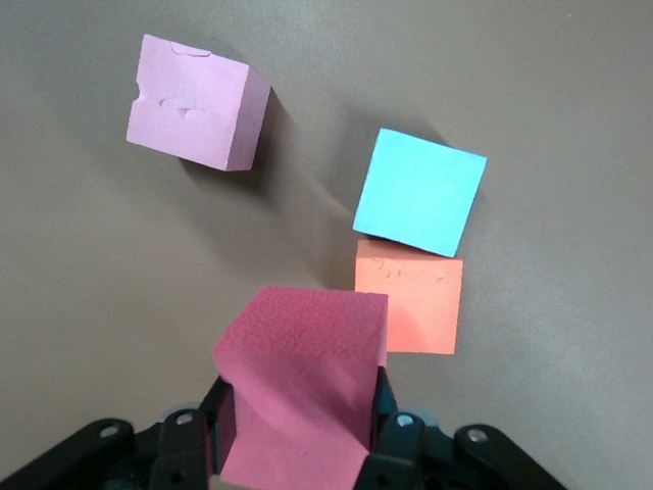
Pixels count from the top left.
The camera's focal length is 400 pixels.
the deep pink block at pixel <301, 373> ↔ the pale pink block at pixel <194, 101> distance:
16.8 cm
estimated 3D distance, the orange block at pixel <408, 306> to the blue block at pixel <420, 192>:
6.8 cm
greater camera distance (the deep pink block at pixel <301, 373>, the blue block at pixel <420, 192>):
The blue block
